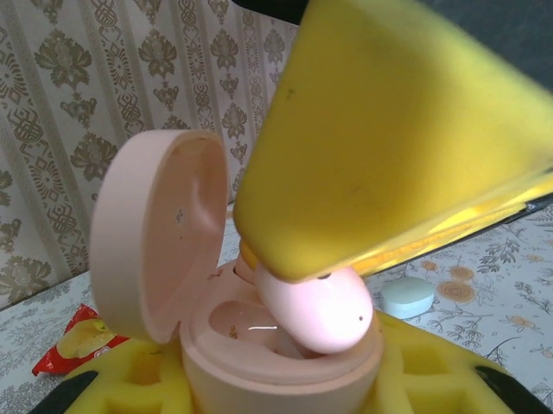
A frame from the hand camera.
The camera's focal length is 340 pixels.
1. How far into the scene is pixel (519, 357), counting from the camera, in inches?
11.9 in
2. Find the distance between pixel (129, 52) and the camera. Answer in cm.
50.8 cm
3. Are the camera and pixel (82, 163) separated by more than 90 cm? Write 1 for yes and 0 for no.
0
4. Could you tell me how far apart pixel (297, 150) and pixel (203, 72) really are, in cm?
63.6 cm
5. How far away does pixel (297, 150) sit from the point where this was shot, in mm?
41 mm
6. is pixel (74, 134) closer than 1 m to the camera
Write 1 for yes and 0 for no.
1
